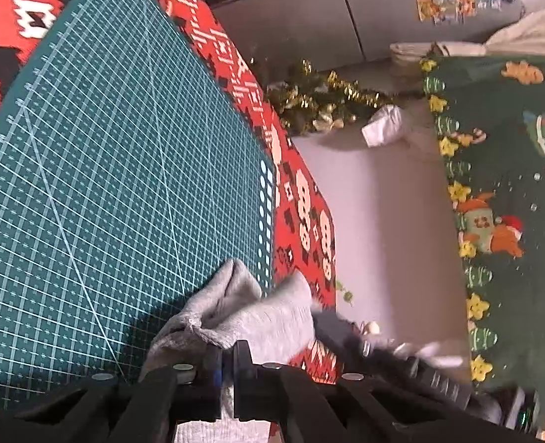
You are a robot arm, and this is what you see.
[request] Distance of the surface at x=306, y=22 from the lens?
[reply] approx. 1456mm
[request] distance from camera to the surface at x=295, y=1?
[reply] approx. 1367mm
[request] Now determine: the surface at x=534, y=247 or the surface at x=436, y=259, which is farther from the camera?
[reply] the surface at x=436, y=259
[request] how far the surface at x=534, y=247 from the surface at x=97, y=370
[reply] approx. 1214mm
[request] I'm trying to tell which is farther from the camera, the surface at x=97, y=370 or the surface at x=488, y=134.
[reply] the surface at x=488, y=134
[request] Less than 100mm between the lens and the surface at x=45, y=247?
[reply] nope
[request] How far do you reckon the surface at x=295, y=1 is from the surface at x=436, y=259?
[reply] approx. 1155mm
